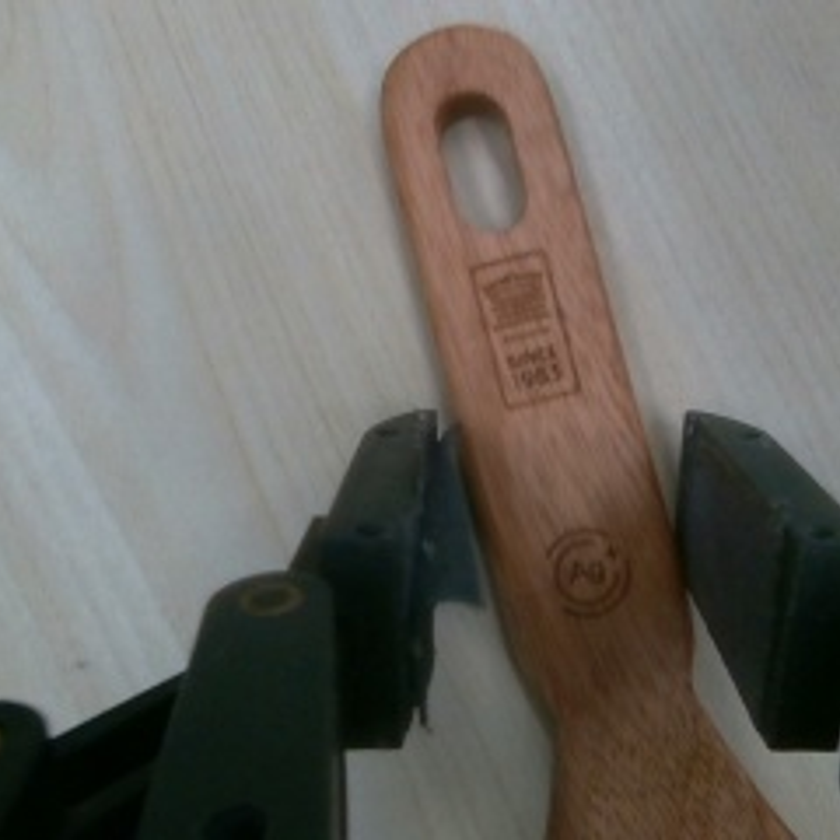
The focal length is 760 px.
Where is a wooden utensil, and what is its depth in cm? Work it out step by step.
Location: (537, 351)
Endpoints: (467, 479), (637, 425)
Span in the image = sqrt((637 - 467)^2 + (479 - 425)^2) = 178 px
Physical span ≈ 2.4 cm
Depth = focal length * physical span / span in the image = 760 * 2.4 / 178 = 10.2 cm
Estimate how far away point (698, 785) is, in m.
0.101
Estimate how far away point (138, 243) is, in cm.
11.4
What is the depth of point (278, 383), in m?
0.114
